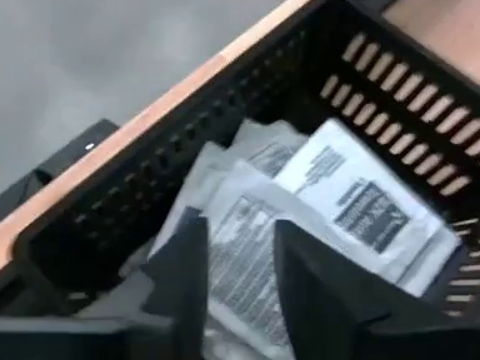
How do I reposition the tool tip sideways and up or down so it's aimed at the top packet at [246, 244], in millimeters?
That's 0 millimetres to the left and 2 millimetres down.

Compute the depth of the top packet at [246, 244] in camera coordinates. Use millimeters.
Around 114 millimetres.

